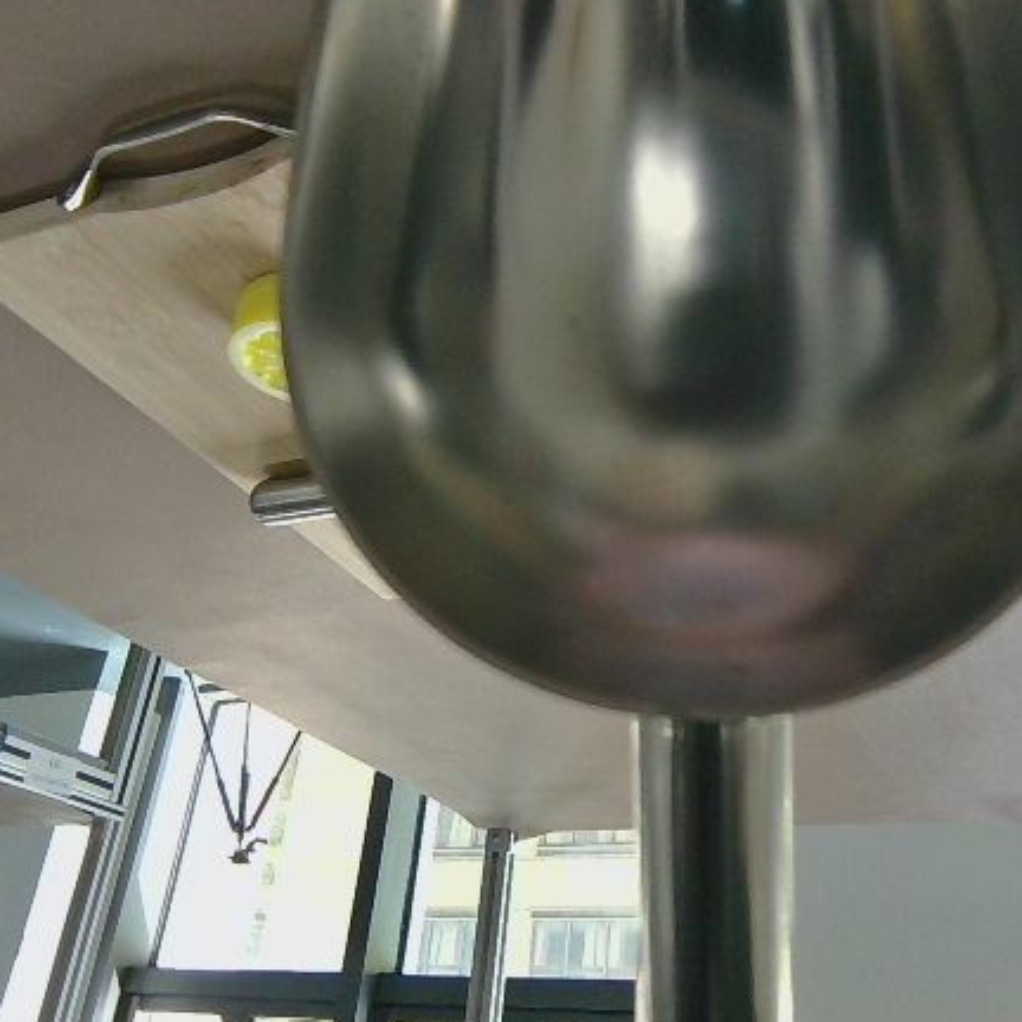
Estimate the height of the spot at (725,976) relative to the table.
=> about 276 mm
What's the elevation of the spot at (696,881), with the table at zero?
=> about 268 mm
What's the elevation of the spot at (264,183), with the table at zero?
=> about 18 mm
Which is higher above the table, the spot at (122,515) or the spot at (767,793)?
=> the spot at (767,793)
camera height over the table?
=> about 289 mm
